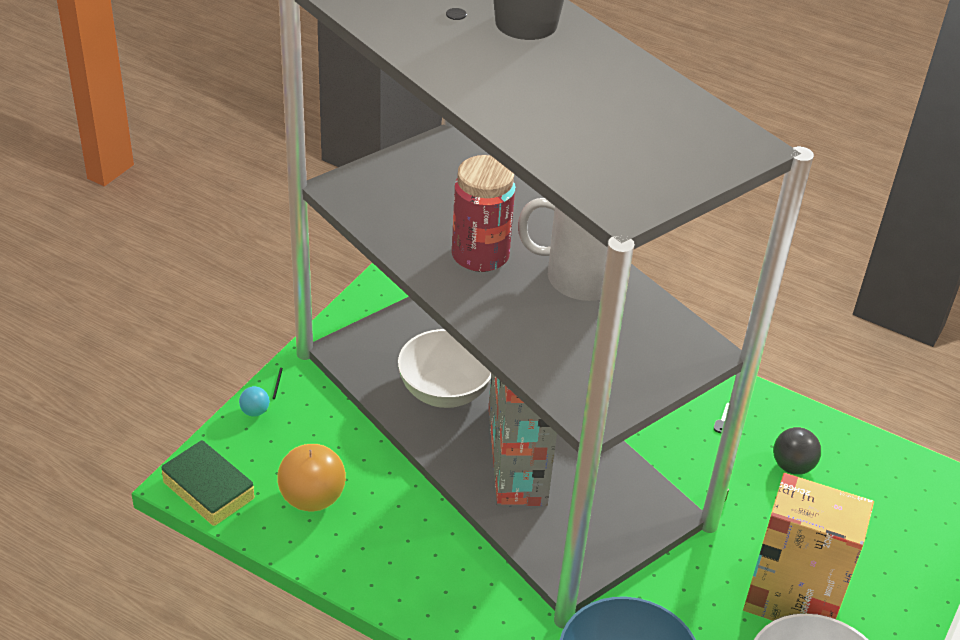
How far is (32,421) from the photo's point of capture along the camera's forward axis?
8.583 feet

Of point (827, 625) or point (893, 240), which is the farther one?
point (893, 240)

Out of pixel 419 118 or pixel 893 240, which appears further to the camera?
pixel 419 118

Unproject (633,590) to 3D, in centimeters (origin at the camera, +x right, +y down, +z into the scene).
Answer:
(16.9, 29.8, 157.1)

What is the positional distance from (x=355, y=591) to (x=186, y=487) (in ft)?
0.757

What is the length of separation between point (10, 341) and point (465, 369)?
1.331 m

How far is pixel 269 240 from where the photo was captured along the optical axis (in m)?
3.029

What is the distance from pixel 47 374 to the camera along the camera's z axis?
106.52 inches

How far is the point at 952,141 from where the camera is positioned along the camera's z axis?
2.596 metres

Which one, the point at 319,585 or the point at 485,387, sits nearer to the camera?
the point at 319,585

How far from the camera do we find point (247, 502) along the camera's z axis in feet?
5.351

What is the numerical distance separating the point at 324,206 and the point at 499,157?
15.14 inches

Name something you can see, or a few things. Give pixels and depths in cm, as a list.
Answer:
- ball [797,450]: 167.1 cm
- box [808,550]: 146.0 cm

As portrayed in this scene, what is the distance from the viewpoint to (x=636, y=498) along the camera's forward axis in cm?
165.0

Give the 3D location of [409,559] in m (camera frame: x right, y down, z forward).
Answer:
(-0.079, 0.267, 1.587)

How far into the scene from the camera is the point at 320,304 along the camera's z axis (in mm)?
2889

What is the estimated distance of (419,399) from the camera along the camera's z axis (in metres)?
1.719

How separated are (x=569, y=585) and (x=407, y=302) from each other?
0.534 meters
